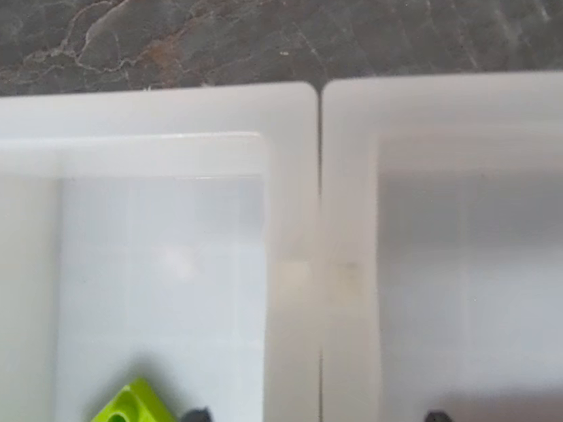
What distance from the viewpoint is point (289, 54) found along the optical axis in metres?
0.165

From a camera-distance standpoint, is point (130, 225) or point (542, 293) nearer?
point (542, 293)

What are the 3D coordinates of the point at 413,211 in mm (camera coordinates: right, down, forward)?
(45, 0, 151)

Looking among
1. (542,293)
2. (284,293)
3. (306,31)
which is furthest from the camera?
(306,31)

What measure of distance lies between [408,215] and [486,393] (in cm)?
5.8

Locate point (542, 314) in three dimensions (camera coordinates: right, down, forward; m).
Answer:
(0.084, 0.031, 0.142)

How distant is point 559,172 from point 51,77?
19.2cm

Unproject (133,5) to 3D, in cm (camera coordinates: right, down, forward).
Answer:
(-5.8, -7.7, 18.0)

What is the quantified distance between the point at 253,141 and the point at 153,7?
0.386 feet

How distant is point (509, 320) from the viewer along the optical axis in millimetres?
144

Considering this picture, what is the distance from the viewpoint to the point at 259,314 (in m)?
0.163

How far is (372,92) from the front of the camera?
0.082m

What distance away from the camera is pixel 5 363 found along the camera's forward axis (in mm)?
157

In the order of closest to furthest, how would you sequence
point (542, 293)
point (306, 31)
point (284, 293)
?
point (284, 293), point (542, 293), point (306, 31)

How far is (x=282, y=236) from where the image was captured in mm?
86

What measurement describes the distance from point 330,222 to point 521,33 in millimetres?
114

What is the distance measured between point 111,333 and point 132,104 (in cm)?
10.8

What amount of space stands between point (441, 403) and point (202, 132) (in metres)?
0.116

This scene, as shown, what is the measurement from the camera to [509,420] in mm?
144

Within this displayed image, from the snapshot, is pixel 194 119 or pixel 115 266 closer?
pixel 194 119

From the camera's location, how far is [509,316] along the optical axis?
144 mm

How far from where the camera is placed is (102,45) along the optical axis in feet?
0.599

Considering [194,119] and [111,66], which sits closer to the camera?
[194,119]
